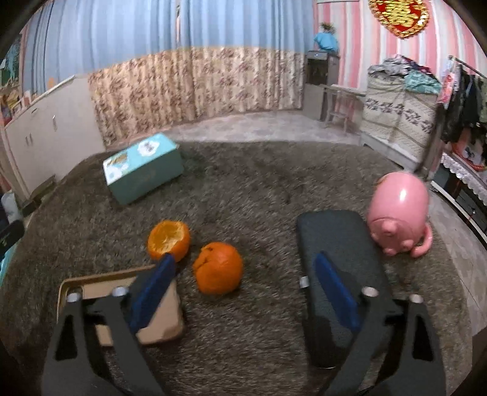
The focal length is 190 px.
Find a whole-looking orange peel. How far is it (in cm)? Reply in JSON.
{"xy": [218, 267], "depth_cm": 13.2}
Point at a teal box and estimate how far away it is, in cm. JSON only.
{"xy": [143, 167], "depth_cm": 21.5}
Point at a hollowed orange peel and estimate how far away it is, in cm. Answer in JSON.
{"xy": [169, 239], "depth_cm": 15.8}
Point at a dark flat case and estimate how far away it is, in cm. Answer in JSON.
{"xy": [334, 241], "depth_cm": 16.1}
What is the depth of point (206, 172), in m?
0.265
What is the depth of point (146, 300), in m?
0.065
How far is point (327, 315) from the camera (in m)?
0.112
